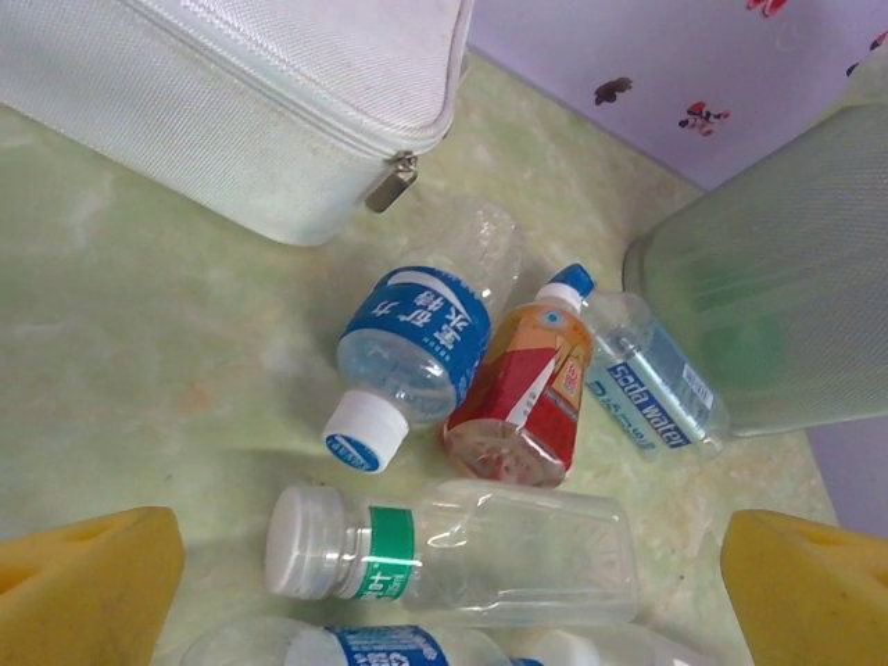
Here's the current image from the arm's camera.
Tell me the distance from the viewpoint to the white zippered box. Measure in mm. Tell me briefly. Looks like 204 millimetres.
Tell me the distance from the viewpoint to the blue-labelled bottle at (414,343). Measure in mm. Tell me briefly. Looks like 226 millimetres.
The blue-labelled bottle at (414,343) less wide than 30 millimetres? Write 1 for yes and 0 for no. 0
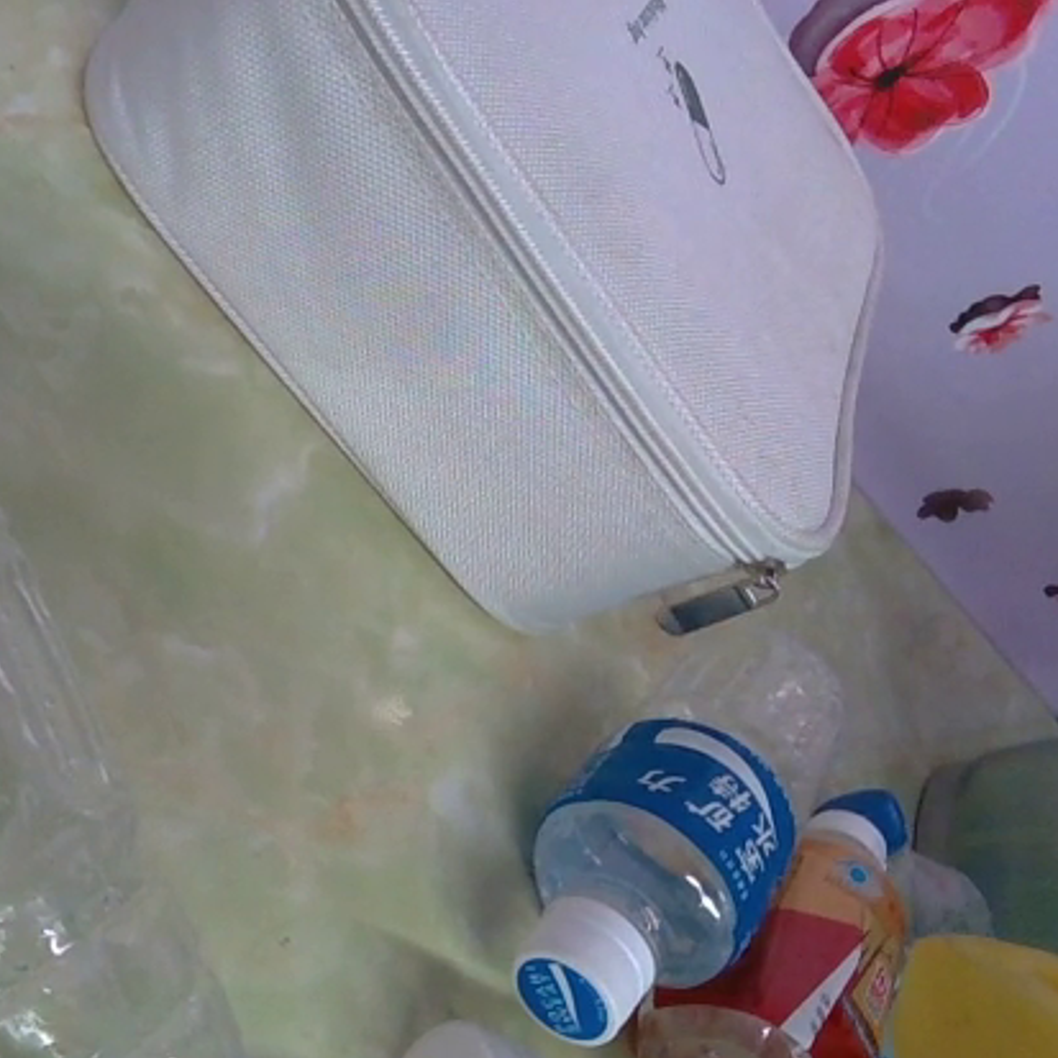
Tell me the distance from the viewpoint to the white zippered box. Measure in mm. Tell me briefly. Looks like 226 millimetres.
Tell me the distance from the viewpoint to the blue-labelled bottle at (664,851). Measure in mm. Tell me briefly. Looks like 257 millimetres.
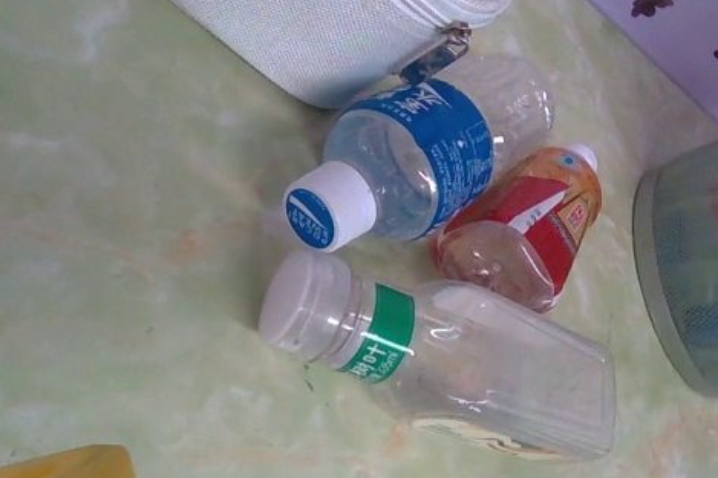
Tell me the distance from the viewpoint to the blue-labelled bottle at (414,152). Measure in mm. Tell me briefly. Looks like 235 millimetres.
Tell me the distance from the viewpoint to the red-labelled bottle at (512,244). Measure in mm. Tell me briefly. Looks like 278 millimetres.
